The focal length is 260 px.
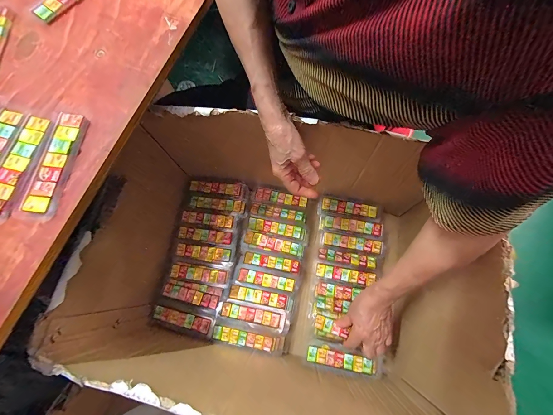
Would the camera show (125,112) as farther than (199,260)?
No

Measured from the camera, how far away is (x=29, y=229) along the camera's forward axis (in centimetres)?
27.7

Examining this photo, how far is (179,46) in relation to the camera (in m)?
0.349

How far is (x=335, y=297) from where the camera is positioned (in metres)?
0.530

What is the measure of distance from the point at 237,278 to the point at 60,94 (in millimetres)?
423

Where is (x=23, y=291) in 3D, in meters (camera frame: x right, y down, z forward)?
(-0.253, 0.084, 0.261)

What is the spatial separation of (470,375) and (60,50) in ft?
2.233

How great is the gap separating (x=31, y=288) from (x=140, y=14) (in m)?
0.369

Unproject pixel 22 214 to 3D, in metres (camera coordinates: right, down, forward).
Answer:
(-0.271, 0.007, 0.278)

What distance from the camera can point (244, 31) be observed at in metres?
0.309

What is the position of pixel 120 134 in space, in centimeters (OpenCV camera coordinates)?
(-18.5, -8.7, 30.9)

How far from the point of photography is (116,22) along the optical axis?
356 mm

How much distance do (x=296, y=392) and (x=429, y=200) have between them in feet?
1.134

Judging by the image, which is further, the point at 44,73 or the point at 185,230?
the point at 185,230

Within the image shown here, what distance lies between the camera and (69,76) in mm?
335

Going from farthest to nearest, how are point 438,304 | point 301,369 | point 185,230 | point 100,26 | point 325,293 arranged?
point 185,230 → point 325,293 → point 301,369 → point 438,304 → point 100,26

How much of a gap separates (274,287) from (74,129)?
1.427 ft

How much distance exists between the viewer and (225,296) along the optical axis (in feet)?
1.805

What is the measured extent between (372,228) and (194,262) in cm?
39.8

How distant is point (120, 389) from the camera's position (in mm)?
285

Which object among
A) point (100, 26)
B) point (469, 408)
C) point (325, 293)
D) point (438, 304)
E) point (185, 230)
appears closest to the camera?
point (469, 408)

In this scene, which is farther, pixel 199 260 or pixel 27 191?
pixel 199 260

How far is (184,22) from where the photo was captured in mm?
354
